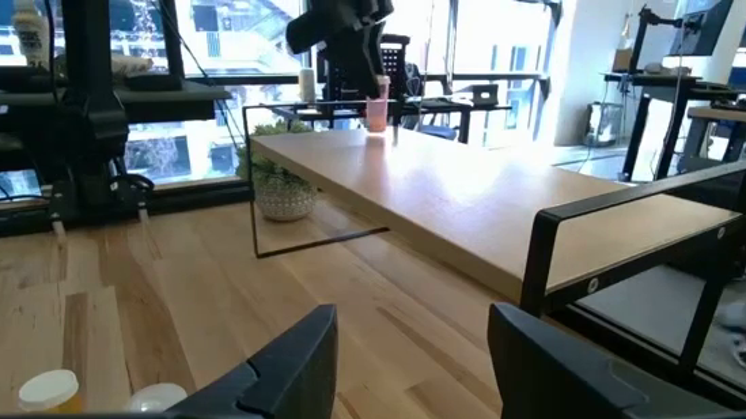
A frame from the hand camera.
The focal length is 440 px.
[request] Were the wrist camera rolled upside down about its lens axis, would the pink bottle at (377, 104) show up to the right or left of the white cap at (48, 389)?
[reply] Left
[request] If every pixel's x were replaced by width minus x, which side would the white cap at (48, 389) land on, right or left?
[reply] Right
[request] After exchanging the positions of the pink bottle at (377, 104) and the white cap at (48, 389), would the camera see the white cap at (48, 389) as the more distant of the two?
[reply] Yes
